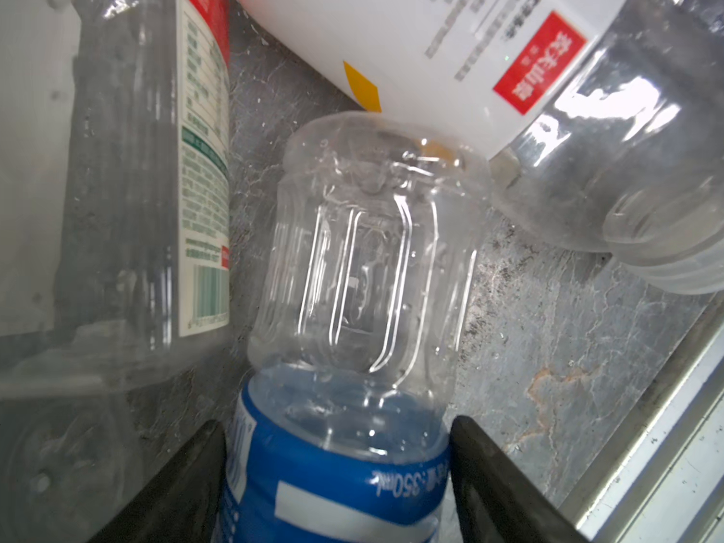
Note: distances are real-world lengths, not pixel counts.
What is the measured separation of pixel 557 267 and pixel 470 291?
40mm

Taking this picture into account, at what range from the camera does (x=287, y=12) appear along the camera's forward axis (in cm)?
8.9

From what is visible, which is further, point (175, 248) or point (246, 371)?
point (246, 371)

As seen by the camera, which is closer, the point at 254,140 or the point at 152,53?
the point at 152,53

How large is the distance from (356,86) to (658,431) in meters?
0.184

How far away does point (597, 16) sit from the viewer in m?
0.073

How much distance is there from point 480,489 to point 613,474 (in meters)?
0.114

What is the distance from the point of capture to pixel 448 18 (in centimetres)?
7.6

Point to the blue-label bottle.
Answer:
(352, 333)

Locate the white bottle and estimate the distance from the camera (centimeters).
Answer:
[401,49], 8.4 centimeters

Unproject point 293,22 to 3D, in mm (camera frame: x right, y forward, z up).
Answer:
(-20, 91, 69)

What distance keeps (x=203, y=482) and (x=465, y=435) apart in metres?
0.066

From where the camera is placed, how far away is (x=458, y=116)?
0.089m

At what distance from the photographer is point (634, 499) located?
0.152 metres

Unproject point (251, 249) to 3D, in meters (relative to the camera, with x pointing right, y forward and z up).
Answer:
(-0.045, 0.129, 0.009)

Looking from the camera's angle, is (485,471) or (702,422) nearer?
(485,471)

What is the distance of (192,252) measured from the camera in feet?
0.248

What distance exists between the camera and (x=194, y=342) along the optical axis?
7.6cm

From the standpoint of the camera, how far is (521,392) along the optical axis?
0.144 m
